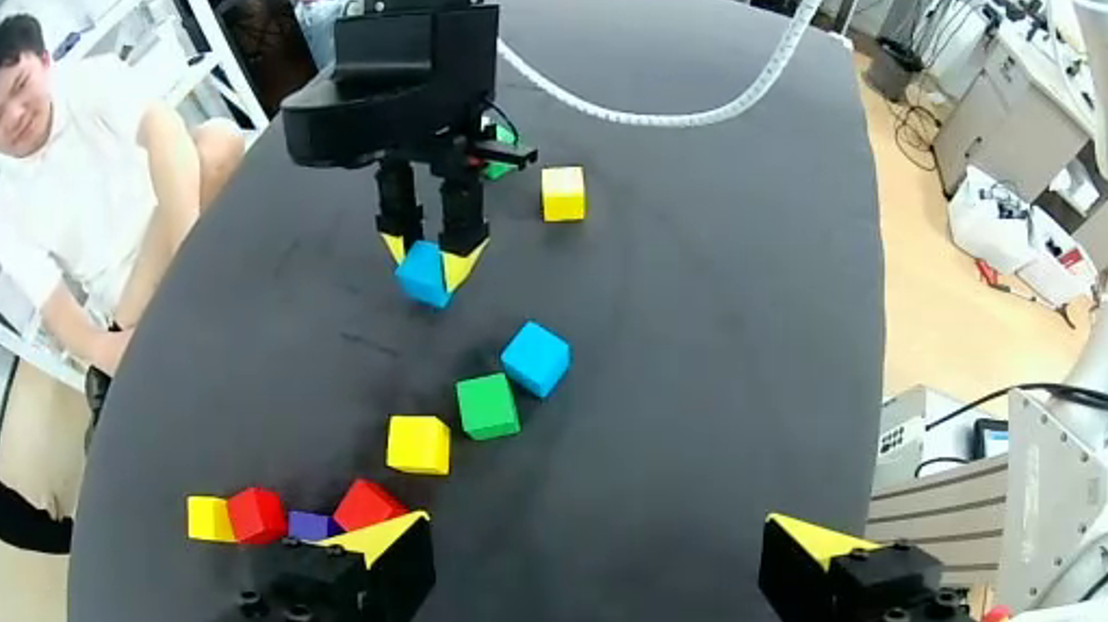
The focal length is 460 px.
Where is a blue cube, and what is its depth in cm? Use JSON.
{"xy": [538, 356], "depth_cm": 26.7}
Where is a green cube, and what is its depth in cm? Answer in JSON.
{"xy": [484, 397], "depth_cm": 25.7}
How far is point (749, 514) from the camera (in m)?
0.263
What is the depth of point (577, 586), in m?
0.244
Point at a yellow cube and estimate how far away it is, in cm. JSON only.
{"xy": [417, 441], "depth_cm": 24.5}
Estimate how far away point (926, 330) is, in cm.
117.8
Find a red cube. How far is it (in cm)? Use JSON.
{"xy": [259, 512], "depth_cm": 22.0}
